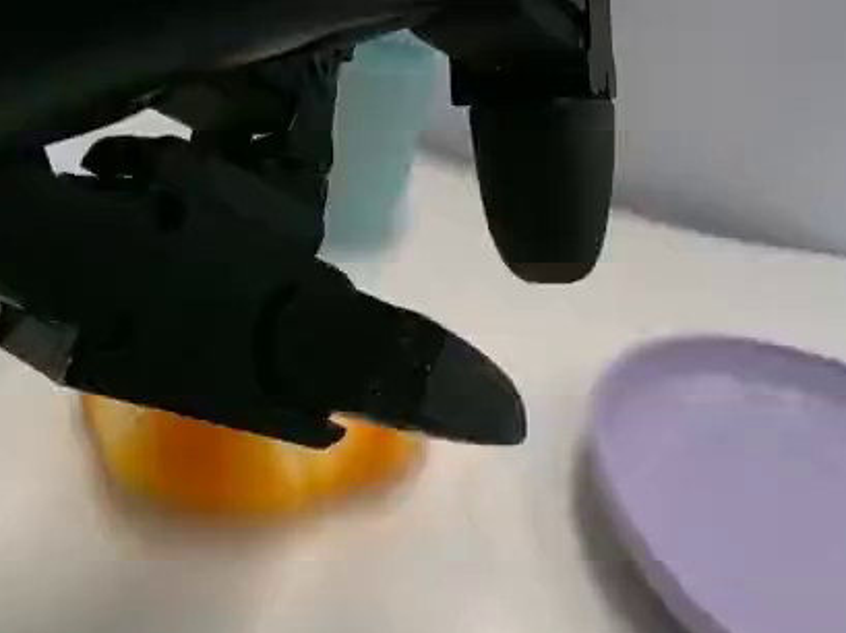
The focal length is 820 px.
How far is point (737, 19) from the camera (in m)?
0.519
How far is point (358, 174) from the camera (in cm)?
36.6
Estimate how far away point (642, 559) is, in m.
0.208
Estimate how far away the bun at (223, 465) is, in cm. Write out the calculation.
Actual size ≈ 8.3 cm
Edge pixels: (93, 454), (402, 481)
Size in the image = √((402 − 93)² + (481 − 454)²) = 310 px
Depth = focal length × actual size ÷ size in the image = 820 × 8.3 ÷ 310 = 22.0 cm
